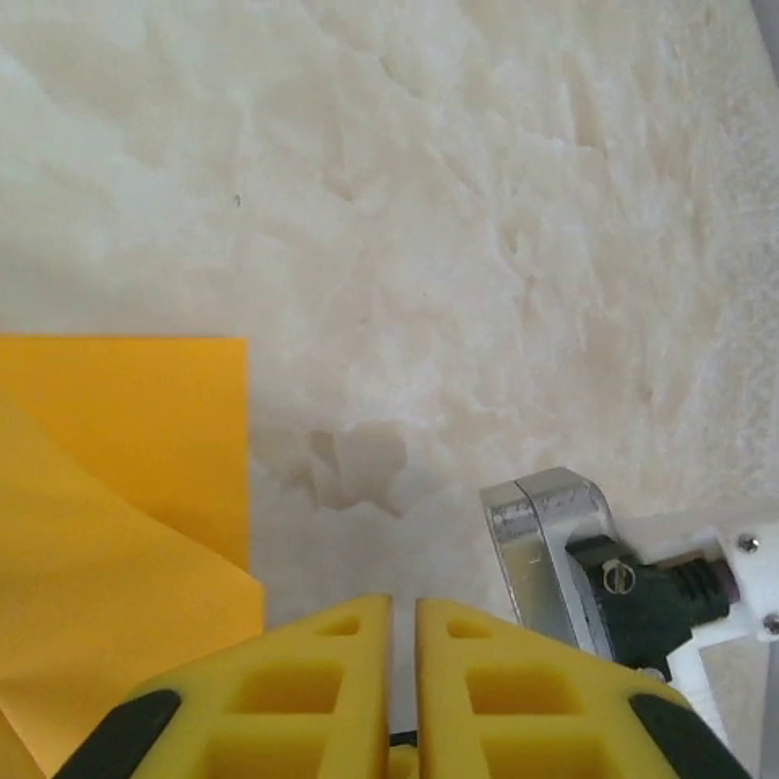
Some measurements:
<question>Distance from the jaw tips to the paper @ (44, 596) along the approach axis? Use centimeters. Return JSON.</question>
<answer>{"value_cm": 2.0}</answer>
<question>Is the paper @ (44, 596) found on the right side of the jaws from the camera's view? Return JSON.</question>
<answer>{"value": false}</answer>
